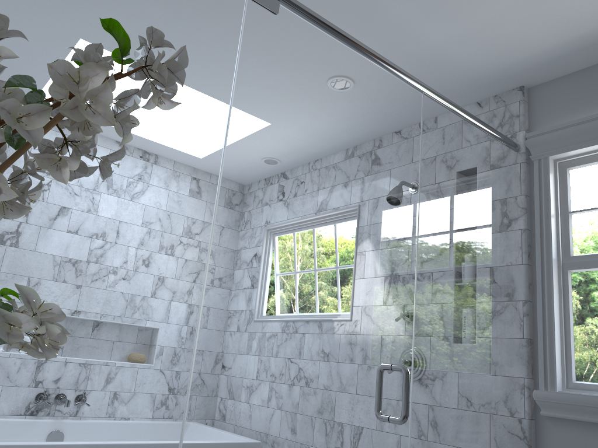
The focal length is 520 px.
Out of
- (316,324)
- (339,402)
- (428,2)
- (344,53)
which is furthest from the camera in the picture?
(344,53)

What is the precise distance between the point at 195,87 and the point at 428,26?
3.90 m

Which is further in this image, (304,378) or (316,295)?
(316,295)

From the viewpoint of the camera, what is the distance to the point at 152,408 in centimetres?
473

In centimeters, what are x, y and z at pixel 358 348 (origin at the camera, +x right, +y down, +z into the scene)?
(54, 112, 463)

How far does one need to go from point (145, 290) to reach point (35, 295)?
192 inches

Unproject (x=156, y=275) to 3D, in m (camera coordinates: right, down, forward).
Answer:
(-1.50, 0.54, 5.45)

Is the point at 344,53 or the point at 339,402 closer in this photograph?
the point at 339,402

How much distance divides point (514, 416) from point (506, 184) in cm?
259

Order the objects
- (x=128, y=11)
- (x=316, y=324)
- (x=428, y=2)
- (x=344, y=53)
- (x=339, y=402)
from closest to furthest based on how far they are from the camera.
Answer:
1. (x=428, y=2)
2. (x=339, y=402)
3. (x=316, y=324)
4. (x=128, y=11)
5. (x=344, y=53)

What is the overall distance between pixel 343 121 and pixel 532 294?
4032 millimetres

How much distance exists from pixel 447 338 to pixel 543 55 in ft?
9.81

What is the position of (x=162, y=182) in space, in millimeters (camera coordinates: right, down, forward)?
(-1584, -478, 6015)

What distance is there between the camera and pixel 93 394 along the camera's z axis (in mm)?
4606

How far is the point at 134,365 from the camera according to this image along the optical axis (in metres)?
4.87

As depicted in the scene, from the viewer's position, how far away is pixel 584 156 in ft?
7.46

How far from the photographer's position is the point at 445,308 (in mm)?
4856

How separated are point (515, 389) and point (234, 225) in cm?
344

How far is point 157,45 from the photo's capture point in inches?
30.2

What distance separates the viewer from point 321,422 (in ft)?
14.1

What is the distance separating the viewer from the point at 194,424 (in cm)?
473

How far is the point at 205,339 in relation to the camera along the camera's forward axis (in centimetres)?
531

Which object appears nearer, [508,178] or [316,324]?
[316,324]
